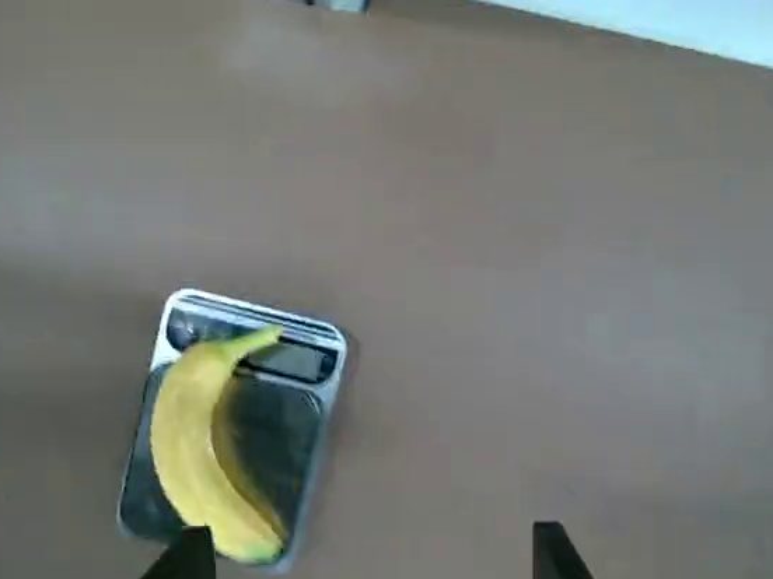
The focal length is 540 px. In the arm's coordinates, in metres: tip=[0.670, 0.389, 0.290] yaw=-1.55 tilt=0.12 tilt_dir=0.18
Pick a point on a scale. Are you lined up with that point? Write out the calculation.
Scale: at (286, 385)
Where the gripper would land: (405, 406)
Error right in the picture ~ -0.091 m
Error up in the picture ~ 0.021 m
Picture right, in the arm's axes = (cos(yaw), sin(yaw)) = (cos(-1.55), sin(-1.55)) = (0.021, -1.000)
Picture up, in the arm's axes = (-sin(yaw), cos(yaw)) = (1.000, 0.021)
Move = error right * picture right + error up * picture up = -0.091 * (0.021, -1.000) + 0.021 * (1.000, 0.021) = (0.019, 0.091) m
New position = tip + move = (0.670, 0.389) + (0.019, 0.091) = (0.689, 0.480) m
Distance to move = sqrt(0.019**2 + 0.091**2) = 0.093 m
Lined up (within 0.02 m)? 0.093 >= 0.02, so no
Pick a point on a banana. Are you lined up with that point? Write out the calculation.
Banana: at (207, 495)
Where the gripper would land: (405, 406)
Error right in the picture ~ -0.138 m
Error up in the picture ~ -0.054 m
Picture right, in the arm's axes = (cos(yaw), sin(yaw)) = (cos(-1.55), sin(-1.55)) = (0.021, -1.000)
Picture up, in the arm's axes = (-sin(yaw), cos(yaw)) = (1.000, 0.021)
Move = error right * picture right + error up * picture up = -0.138 * (0.021, -1.000) + (-0.054) * (1.000, 0.021) = (-0.057, 0.137) m
New position = tip + move = (0.670, 0.389) + (-0.057, 0.137) = (0.613, 0.526) m
Distance to move = sqrt((-0.057)**2 + 0.137**2) = 0.148 m
Lined up (within 0.02 m)? 0.148 >= 0.02, so no
